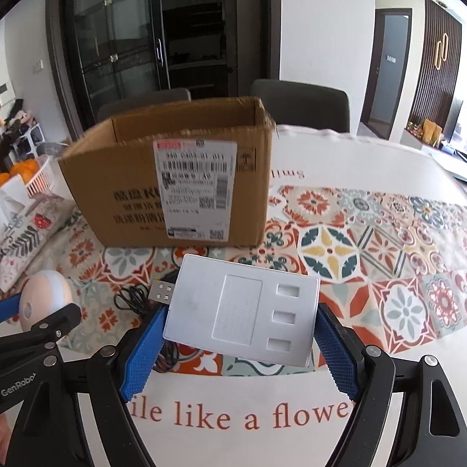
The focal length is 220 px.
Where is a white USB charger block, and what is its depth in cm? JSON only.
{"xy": [247, 311], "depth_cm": 10.7}
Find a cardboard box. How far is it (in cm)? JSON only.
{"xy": [107, 169], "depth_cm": 18.5}
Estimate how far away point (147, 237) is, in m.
0.268
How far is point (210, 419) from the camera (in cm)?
16.1
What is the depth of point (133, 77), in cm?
105.6
